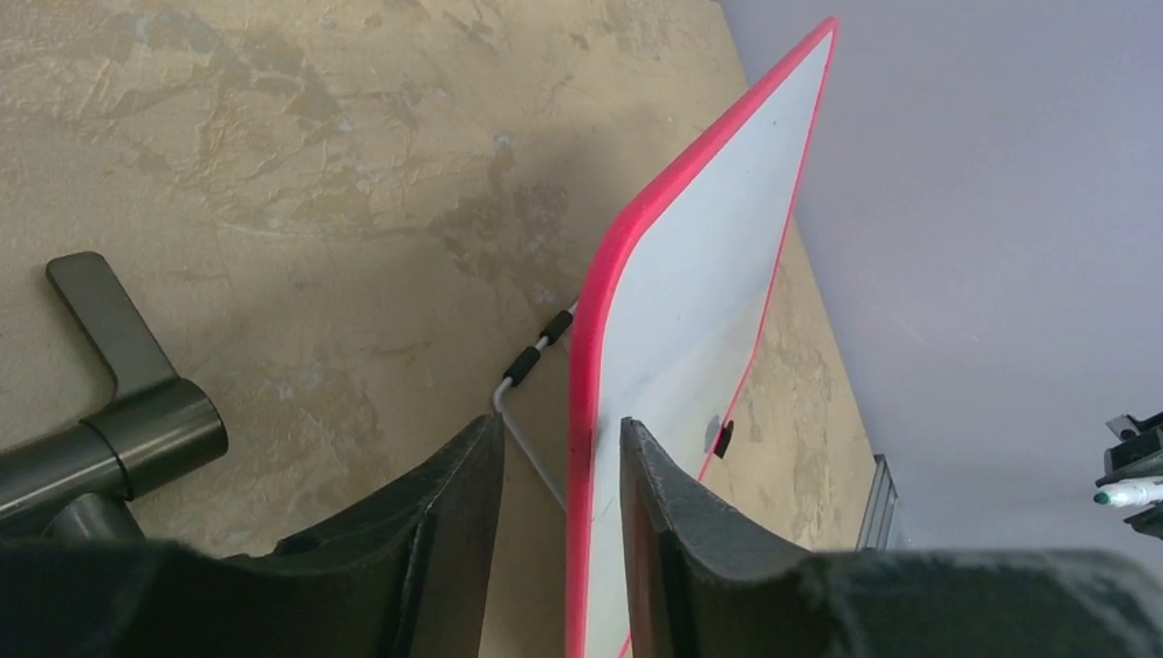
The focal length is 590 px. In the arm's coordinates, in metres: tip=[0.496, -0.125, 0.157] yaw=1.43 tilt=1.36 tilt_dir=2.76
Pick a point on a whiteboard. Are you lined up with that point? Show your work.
Whiteboard: at (643, 311)
Spot straight below the gripper: (559, 430)
Offset right in the image ≈ 0.009 m
Offset up in the image ≈ 0.030 m
Image right, in the arm's axes = (cos(yaw), sin(yaw)) = (cos(1.43), sin(1.43)) = (0.140, 0.990)
Image up, in the arm's axes = (-sin(yaw), cos(yaw)) = (-0.990, 0.140)
Move = offset right * image right + offset up * image up = 0.009 * (0.140, 0.990) + 0.030 * (-0.990, 0.140) = (-0.028, 0.013) m
New position = tip + move = (0.496, -0.125) + (-0.028, 0.013) = (0.468, -0.112) m
Distance to move = sqrt((-0.028)^2 + 0.013^2) = 0.031 m
Lined up (within 0.02 m)? 0.031 >= 0.02, so no
